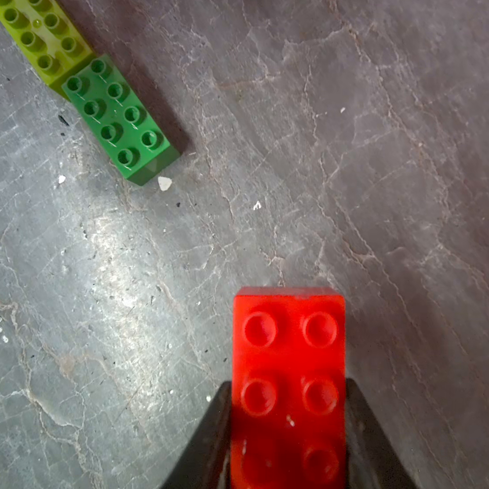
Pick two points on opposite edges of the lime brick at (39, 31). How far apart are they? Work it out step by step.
True size ≈ 3.1 cm
Endpoints: (19, 46), (64, 13)
Size in pixels = √((64 − 19)² + (46 − 13)²) = 56 px
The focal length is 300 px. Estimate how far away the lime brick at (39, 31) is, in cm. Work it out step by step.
Distance = focal length × true size ÷ size in pixels = 300 × 3.1 ÷ 56 = 16.6 cm
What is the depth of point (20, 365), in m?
0.177
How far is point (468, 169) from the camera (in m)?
0.191
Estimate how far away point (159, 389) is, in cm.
17.9
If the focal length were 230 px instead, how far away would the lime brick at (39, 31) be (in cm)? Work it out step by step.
Distance = focal length × true size ÷ size in pixels = 230 × 3.1 ÷ 56 = 12.7 cm
